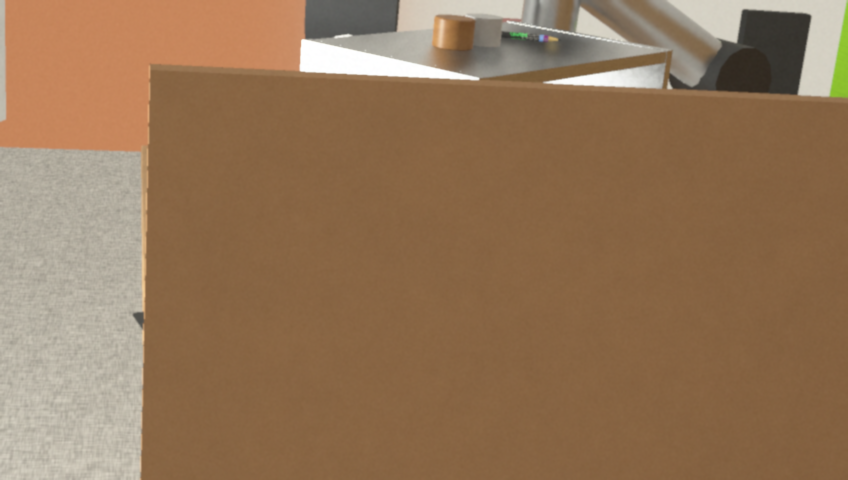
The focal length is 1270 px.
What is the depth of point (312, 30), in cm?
162.3
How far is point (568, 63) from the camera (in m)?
1.276
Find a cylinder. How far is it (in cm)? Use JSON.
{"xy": [487, 29], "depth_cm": 133.0}
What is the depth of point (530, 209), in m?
0.814
